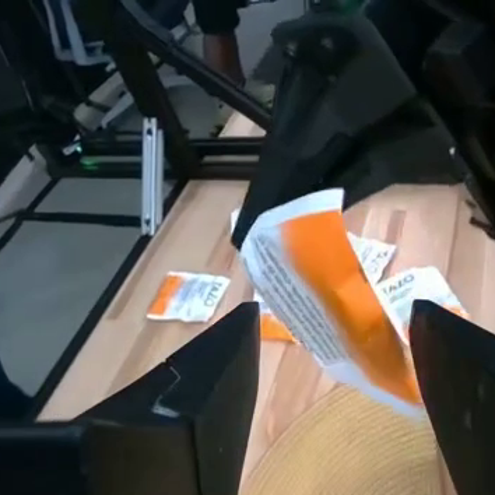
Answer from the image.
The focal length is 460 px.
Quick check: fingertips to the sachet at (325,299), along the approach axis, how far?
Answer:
Approximately 0.007 meters.
